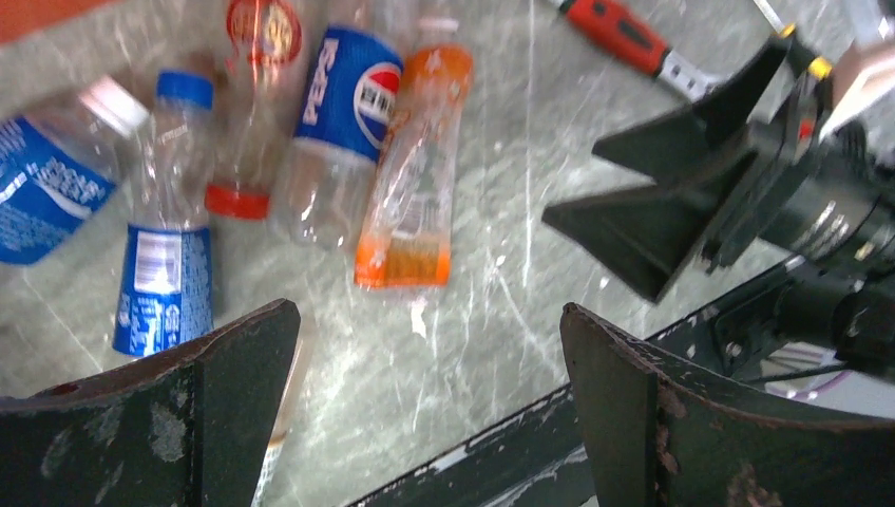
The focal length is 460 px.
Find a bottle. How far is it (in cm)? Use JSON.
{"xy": [321, 190], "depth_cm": 28.9}
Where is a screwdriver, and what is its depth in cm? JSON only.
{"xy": [604, 20], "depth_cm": 38.0}
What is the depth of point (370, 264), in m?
0.30
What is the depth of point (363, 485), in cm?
37.3
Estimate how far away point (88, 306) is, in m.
0.30
